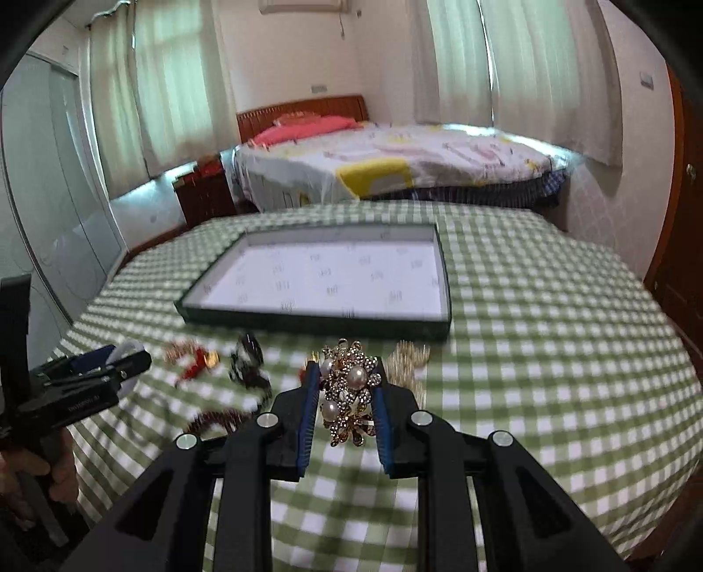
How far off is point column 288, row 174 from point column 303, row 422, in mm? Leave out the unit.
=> 944
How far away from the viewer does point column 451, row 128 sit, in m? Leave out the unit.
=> 1.580
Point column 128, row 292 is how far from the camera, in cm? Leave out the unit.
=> 43.6
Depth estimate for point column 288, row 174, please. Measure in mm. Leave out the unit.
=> 865
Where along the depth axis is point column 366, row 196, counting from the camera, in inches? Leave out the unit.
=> 25.5
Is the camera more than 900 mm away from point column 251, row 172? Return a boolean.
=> true
